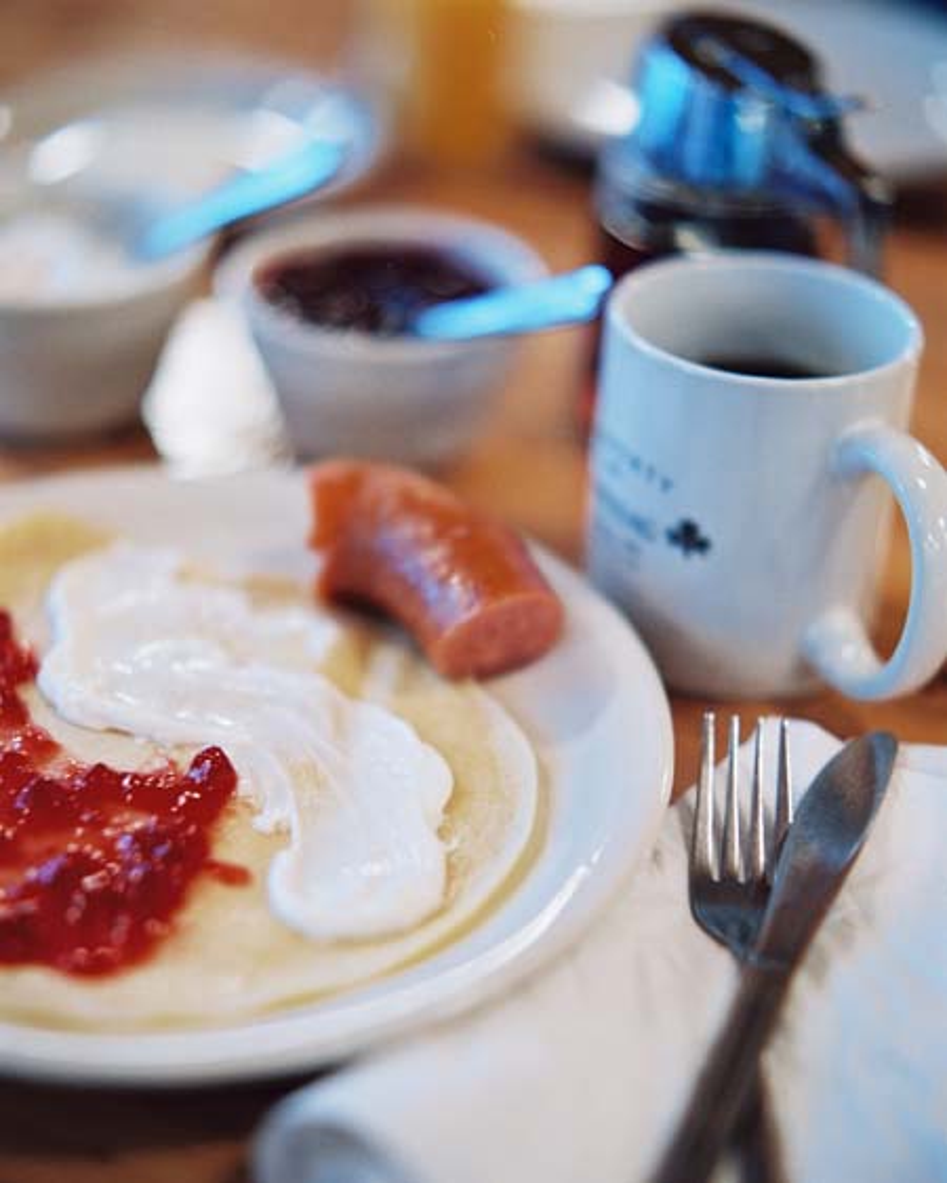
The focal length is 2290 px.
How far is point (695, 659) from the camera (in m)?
0.607
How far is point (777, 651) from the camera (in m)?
0.602
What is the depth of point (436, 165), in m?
0.942
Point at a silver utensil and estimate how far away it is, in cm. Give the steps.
Location: (779, 944)
Edge pixels: (678, 1179), (872, 733)
Span in the image = sqrt((872 - 678)^2 + (1179 - 733)^2) = 486 px
True span ≈ 10.8 cm
Distance from the camera = focal length * true span / span in the image = 2290 * 10.8 / 486 = 50.9 cm
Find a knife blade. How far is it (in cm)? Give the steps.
Location: (823, 847)
Edge pixels: (769, 965), (878, 731)
Span in the image = sqrt((878 - 769)^2 + (965 - 731)^2) = 258 px
True span ≈ 5.9 cm
Distance from the camera = focal length * true span / span in the image = 2290 * 5.9 / 258 = 52.4 cm
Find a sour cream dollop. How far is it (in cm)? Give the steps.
Location: (262, 729)
Edge pixels: (68, 565), (442, 897)
Span in the image = sqrt((442 - 68)^2 + (897 - 565)^2) = 500 px
True span ≈ 12.5 cm
Distance from the camera = focal length * true span / span in the image = 2290 * 12.5 / 500 = 57.2 cm
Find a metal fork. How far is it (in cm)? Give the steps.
Location: (737, 843)
Edge pixels: (735, 956), (737, 716)
Span in the image = sqrt((737 - 735)^2 + (956 - 716)^2) = 240 px
True span ≈ 5.5 cm
Distance from the camera = focal length * true span / span in the image = 2290 * 5.5 / 240 = 52.5 cm
